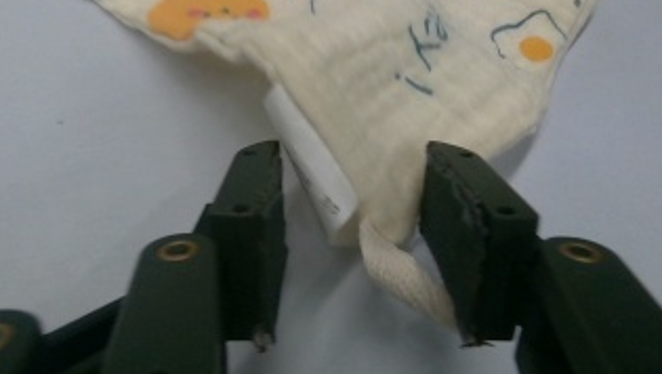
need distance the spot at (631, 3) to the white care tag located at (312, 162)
145mm

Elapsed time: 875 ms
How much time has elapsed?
875 ms

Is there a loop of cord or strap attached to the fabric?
Yes, there is.

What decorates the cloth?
It has printed cartoon-like drawings, including a fried egg with an orange yolk and an orange shape with pink cheeks.

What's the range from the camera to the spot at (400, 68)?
122mm

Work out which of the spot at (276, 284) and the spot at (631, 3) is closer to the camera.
the spot at (276, 284)

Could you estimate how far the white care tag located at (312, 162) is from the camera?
100mm

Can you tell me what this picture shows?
Two dark gripper fingers are positioned around the corner of a cream printed cloth with a white tag and a loop, lying on a pale surface.

